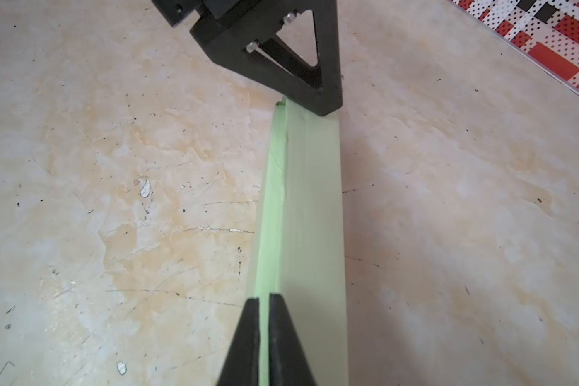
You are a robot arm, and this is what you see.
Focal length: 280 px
Input: Gripper needs to face the paper box near (312, 215). What's the shift across and up/down? Round it.
Output: 3 cm to the right and 0 cm up
Input: How far in front of the tool tip does the paper box near (312, 215) sit along the approach axis, ignoring sideways offset? Round it.
Output: Approximately 5 cm
